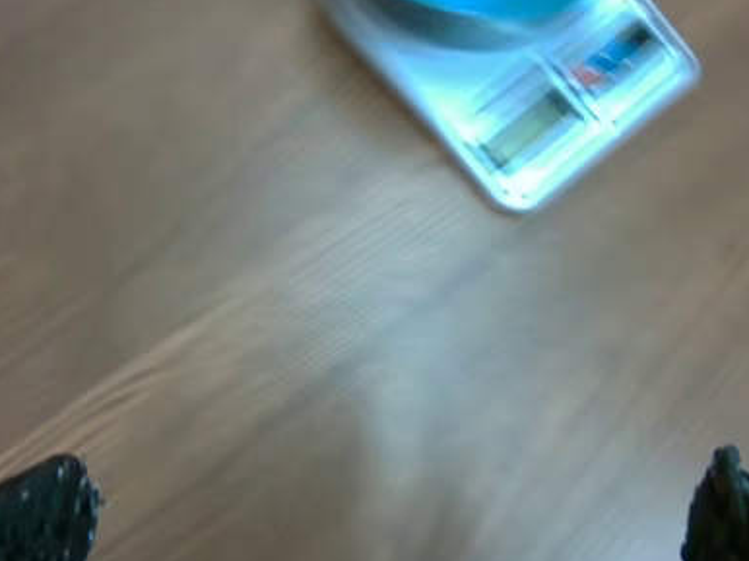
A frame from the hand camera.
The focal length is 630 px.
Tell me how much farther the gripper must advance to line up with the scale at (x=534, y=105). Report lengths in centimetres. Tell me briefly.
The scale is 30 cm ahead.

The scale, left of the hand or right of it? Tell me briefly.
For the scale, it's right.

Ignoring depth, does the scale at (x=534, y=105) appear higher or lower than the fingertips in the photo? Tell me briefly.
The scale at (x=534, y=105) is higher in the photo.

